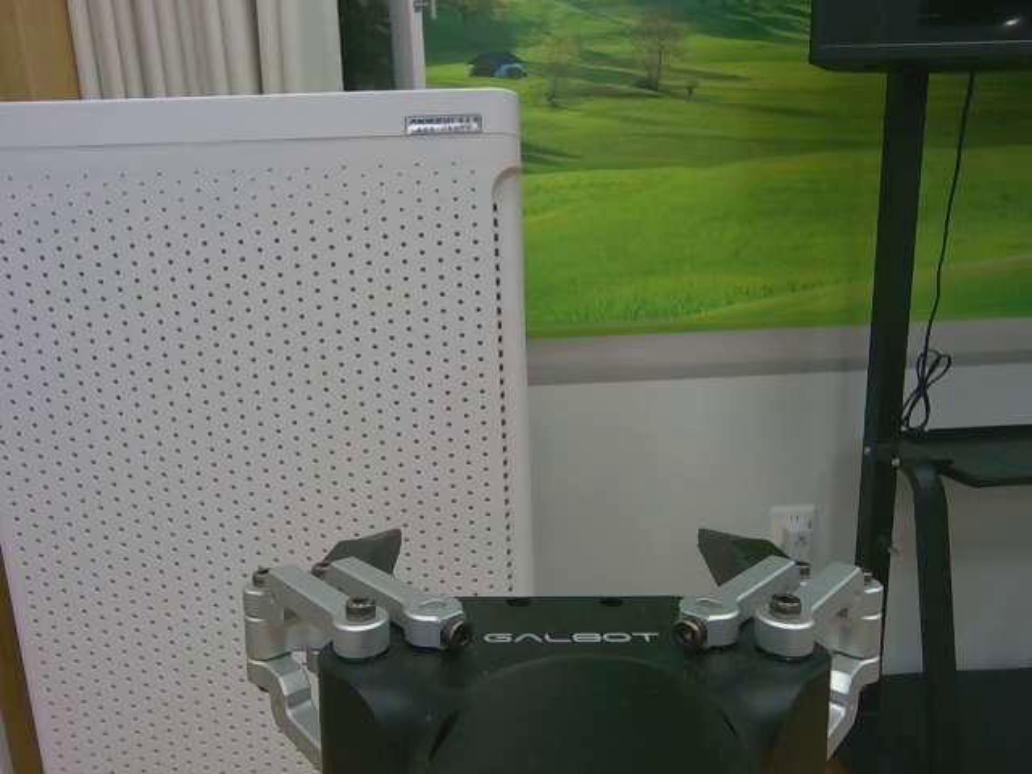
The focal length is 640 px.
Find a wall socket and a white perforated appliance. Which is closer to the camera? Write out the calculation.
Wall socket: at (794, 523), depth ≈ 121.3 cm
White perforated appliance: at (263, 291), depth ≈ 60.6 cm
Compare the depths: 60.6 < 121.3
Closer to the camera: white perforated appliance
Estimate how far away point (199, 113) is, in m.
0.578
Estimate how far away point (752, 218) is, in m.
1.113
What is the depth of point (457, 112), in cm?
58.3
